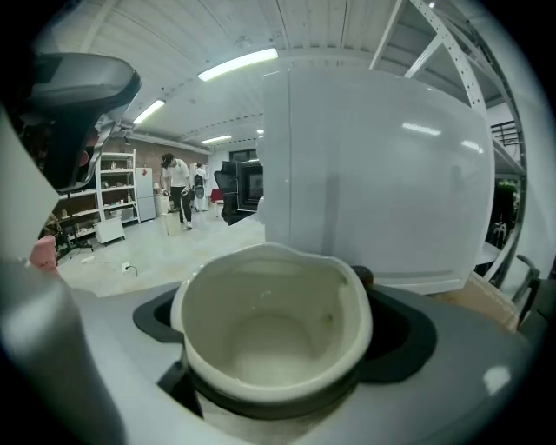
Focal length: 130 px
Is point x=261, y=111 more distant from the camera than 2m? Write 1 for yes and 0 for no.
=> 1
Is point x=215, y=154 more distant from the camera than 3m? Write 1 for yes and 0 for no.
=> 1
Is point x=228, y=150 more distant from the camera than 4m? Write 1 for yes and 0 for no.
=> 1
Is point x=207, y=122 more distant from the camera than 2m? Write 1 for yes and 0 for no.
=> 1
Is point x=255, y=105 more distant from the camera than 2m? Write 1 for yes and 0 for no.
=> 1
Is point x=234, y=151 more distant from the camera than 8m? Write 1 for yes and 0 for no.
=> 0
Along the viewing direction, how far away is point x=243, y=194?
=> 0.63m
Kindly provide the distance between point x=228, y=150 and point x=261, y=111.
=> 2.61m
